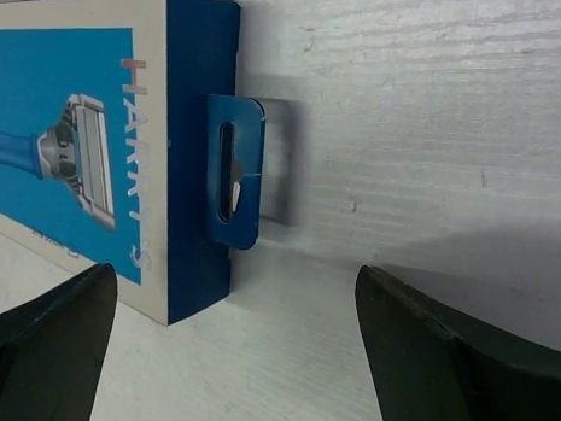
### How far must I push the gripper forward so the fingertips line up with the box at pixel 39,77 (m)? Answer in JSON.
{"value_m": 0.08}

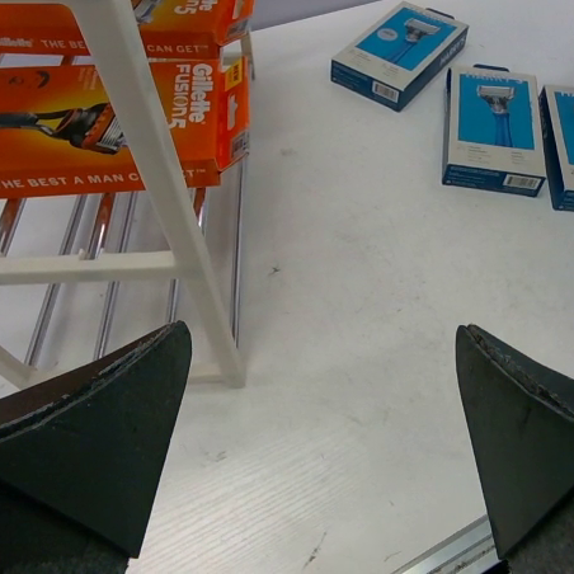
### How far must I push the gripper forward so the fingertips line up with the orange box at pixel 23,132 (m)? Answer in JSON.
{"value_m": 0.18}

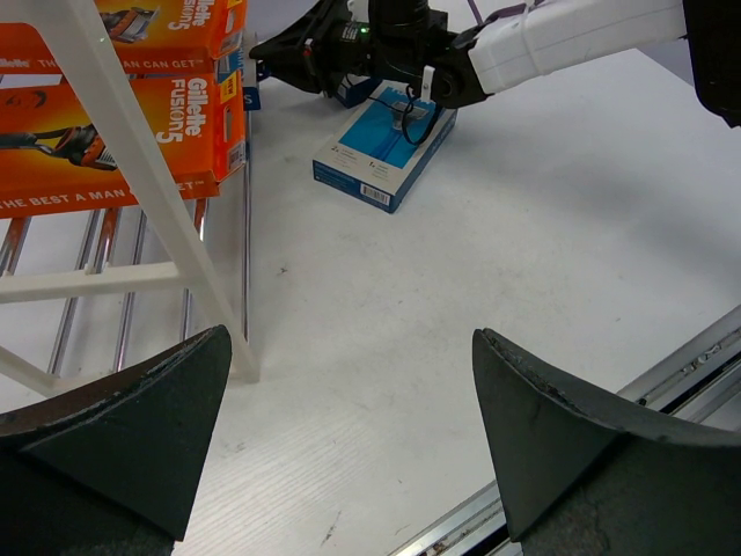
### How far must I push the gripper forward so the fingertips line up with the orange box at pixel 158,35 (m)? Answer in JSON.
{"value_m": 0.29}

